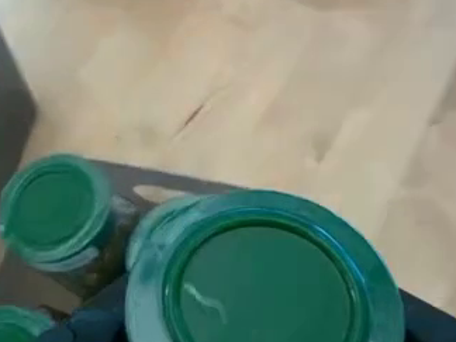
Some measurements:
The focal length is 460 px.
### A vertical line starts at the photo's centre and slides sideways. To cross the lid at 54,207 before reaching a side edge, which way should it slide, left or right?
left

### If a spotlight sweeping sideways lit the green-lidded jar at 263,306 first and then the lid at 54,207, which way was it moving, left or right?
left

